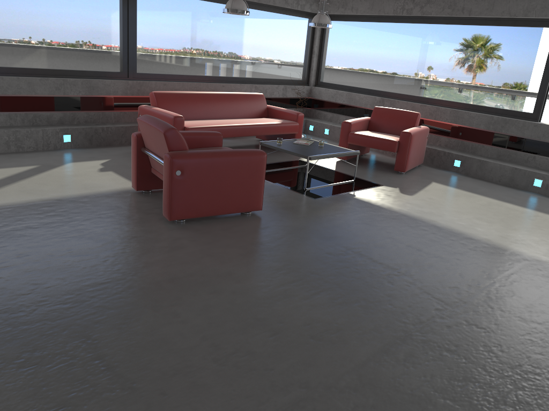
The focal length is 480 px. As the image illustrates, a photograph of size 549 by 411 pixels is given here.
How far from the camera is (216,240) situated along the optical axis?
420cm

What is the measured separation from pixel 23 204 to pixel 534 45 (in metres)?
7.36

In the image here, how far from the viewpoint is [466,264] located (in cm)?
421

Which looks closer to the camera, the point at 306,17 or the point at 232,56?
the point at 232,56

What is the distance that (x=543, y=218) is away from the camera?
581cm

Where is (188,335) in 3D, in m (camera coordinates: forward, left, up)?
(2.80, 0.51, -0.77)

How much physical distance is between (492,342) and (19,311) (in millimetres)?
2944

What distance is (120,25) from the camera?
24.3 feet

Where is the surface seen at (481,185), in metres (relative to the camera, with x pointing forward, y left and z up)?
(7.16, -3.11, 0.30)

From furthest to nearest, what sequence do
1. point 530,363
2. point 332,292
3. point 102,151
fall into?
point 102,151
point 332,292
point 530,363

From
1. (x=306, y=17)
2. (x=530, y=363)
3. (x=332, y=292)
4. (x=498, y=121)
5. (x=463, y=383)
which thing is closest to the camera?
(x=463, y=383)

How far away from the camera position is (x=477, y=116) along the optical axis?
787cm

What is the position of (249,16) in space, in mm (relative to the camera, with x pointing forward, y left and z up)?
(8985, 471, 3571)

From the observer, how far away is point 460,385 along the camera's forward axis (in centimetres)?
260

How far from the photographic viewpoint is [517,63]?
749cm

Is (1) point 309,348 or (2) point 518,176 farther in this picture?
(2) point 518,176

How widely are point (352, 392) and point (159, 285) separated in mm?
1548

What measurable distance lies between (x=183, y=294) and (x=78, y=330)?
0.73m

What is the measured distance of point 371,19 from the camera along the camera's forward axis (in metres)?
9.24

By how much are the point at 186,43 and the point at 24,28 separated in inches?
102

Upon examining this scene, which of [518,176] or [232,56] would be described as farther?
[232,56]

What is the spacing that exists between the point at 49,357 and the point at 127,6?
629cm

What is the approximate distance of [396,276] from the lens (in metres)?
3.84
